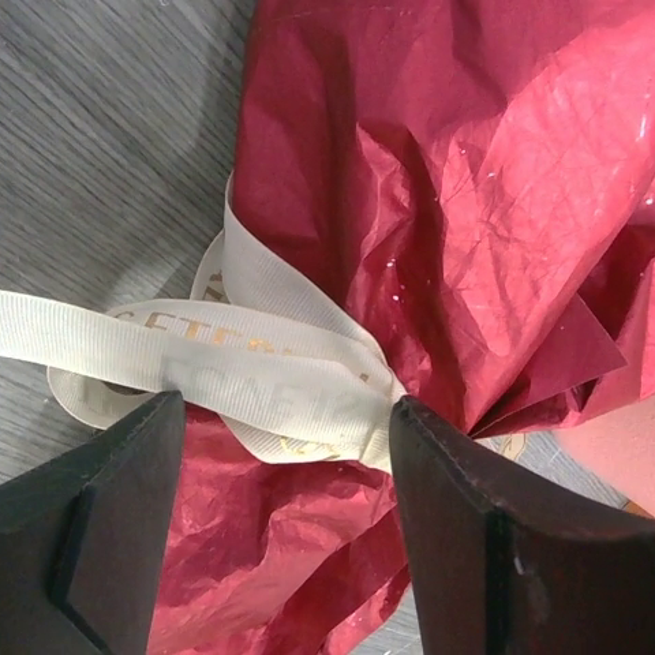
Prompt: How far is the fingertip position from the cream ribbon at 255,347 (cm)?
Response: Roughly 2.5 centimetres

